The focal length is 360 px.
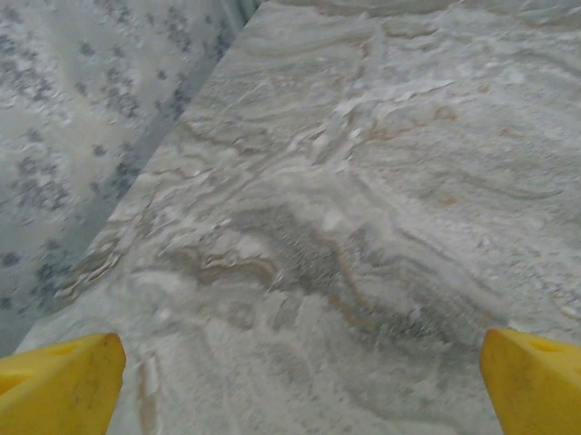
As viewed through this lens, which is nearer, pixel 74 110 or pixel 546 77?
pixel 546 77

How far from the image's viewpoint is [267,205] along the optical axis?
22.6 cm

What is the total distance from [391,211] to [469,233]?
4.1 centimetres

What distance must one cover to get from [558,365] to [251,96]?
0.28 metres

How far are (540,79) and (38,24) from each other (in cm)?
36.8

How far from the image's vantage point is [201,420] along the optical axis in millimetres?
160

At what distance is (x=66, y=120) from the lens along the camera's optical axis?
0.30 metres

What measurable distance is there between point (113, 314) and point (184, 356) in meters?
0.06

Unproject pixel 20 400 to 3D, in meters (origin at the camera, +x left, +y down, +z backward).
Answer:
(0.047, 0.032, -0.062)

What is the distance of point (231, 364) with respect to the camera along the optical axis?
172mm

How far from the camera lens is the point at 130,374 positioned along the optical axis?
18.3 centimetres

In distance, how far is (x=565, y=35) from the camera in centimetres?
24.3

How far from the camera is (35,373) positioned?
7.0 centimetres

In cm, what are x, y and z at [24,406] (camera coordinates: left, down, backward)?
(4.7, 3.3, -6.2)

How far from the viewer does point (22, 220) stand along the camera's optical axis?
27.5cm

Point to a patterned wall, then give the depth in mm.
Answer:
(82,118), 314 mm

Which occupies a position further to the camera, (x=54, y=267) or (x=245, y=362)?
(x=54, y=267)
